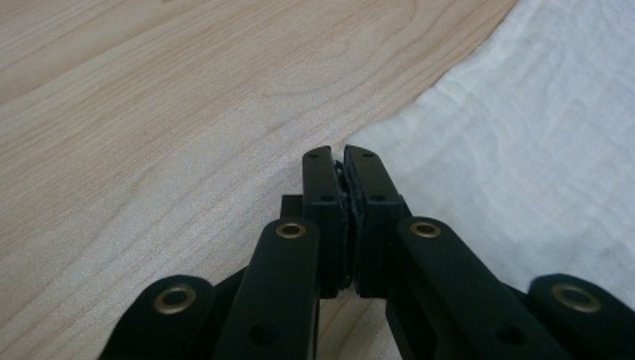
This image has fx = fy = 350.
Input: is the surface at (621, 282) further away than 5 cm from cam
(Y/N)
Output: Y
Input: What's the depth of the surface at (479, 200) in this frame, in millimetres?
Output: 113
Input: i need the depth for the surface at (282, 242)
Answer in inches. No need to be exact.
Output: 3
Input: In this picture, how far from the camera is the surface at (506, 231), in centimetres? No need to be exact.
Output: 11
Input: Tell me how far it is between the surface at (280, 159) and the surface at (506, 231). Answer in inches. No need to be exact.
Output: 3
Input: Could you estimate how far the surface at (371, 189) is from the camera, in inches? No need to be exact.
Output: 3
